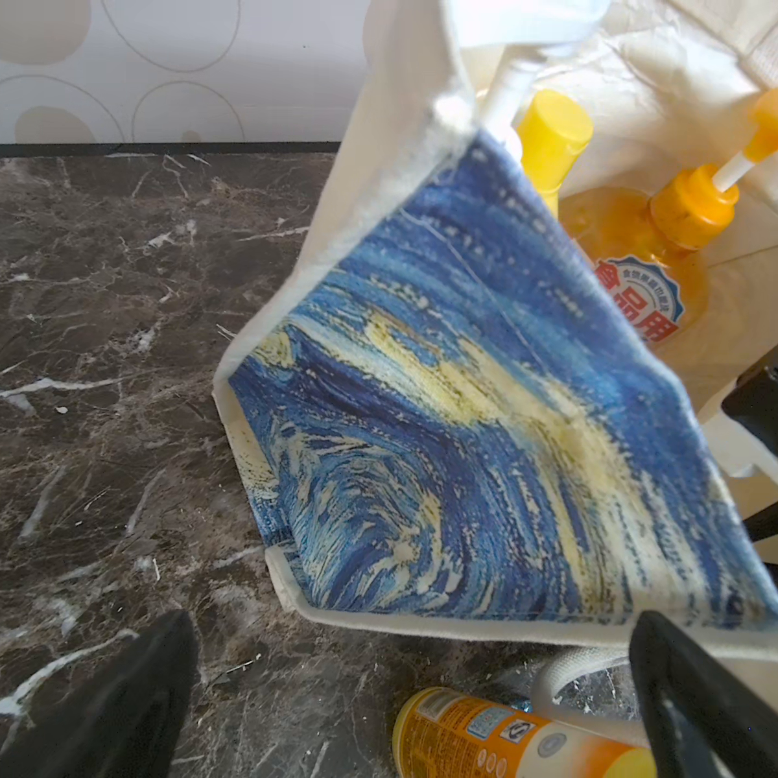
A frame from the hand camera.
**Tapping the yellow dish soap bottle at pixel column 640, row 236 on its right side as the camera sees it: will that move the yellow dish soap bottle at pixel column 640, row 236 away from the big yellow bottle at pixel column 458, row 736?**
No

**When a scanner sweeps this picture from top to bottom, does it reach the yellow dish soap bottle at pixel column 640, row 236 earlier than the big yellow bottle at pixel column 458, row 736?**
Yes

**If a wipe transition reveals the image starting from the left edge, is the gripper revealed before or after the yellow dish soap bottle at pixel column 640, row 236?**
Before

